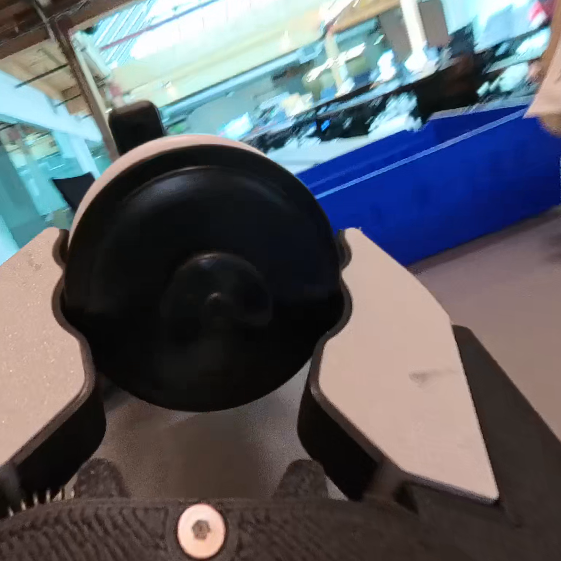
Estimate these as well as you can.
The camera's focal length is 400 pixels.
lens-to-spot at [92, 220] distance (meters): 0.084
depth reading for the black cap located at [201, 290] (meters): 0.090
deeper of the spot at [224, 287] and the spot at [373, 190]: spot at [373, 190]
3D dist the black cap located at [201, 290] to the spot at [92, 220] (meters): 0.030
camera range to the spot at [499, 308] (meters): 0.329
the spot at [396, 367] depth value (meters): 0.084
